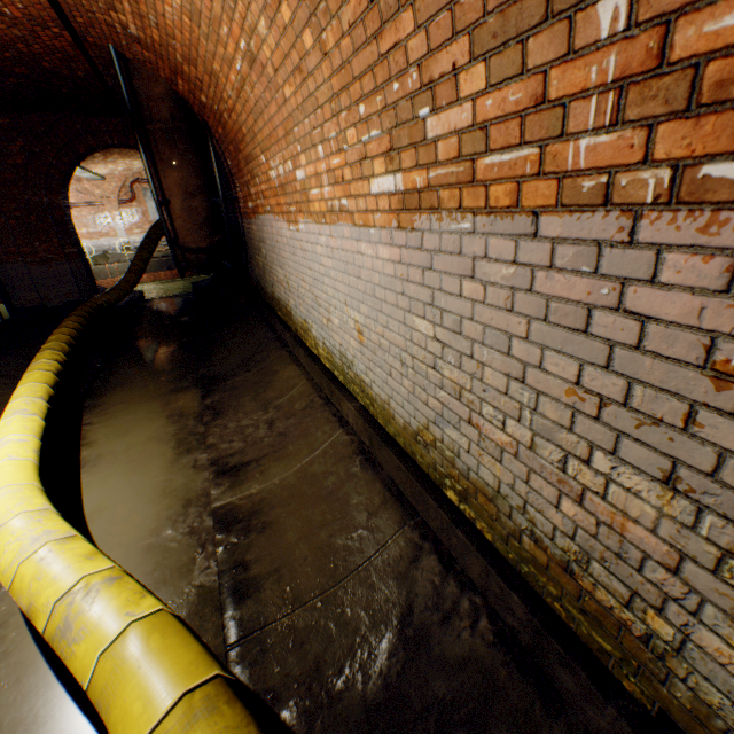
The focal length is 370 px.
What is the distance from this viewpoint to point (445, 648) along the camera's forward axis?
1.85 meters

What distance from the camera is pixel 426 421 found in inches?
91.4

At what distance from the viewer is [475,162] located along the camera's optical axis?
4.50 ft

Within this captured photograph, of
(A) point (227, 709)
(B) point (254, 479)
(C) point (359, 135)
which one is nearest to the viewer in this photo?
(A) point (227, 709)

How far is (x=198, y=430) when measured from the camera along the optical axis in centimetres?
457

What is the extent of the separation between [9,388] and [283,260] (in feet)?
15.1

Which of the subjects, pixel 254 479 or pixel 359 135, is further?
pixel 254 479

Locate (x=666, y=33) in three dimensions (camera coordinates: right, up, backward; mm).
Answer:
(637, 707, -779)

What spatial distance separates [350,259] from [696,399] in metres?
2.28

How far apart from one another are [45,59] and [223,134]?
276 centimetres

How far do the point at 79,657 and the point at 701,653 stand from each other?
2420mm

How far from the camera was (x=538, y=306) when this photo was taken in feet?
4.25

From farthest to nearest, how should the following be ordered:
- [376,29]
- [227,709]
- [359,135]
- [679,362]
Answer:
[359,135], [376,29], [227,709], [679,362]

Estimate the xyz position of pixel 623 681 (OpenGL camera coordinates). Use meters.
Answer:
(0.96, -1.18, -1.38)

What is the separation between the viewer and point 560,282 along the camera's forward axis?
46.8 inches

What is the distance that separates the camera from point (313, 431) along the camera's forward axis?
372 centimetres

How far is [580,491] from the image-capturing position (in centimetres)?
134

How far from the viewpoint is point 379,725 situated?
5.67ft

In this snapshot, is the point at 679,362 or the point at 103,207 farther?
the point at 103,207

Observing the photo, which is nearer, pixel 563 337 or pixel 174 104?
pixel 563 337

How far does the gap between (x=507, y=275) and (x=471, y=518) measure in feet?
4.63

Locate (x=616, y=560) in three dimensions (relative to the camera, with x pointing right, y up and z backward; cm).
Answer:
(86, -67, -127)

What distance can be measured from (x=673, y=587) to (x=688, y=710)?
17.1 inches
